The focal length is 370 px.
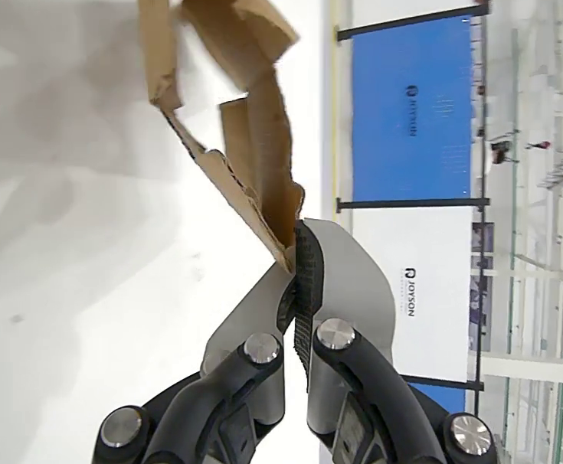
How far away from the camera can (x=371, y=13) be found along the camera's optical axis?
283.7cm

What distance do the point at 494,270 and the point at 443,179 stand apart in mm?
2264

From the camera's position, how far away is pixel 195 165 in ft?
1.017

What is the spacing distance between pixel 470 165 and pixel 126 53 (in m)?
2.792

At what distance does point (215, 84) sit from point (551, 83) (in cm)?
499.4

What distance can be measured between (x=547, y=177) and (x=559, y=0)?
6.535 ft

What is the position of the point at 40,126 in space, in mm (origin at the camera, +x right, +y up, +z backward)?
(-124, 54, -196)

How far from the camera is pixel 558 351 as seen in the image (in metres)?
4.102

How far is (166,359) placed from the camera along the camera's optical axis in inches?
11.10

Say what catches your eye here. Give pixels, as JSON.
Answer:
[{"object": "carton", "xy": [200, 47]}]

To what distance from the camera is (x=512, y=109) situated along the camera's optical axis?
13.464 feet

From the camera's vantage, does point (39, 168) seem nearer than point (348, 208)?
Yes

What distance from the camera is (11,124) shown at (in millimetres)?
183

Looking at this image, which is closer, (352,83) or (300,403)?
(300,403)

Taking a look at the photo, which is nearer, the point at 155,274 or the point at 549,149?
the point at 155,274

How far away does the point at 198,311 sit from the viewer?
1.037ft

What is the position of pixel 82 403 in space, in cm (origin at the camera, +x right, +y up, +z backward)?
(-11.6, -9.9, -21.8)

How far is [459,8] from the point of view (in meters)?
2.545
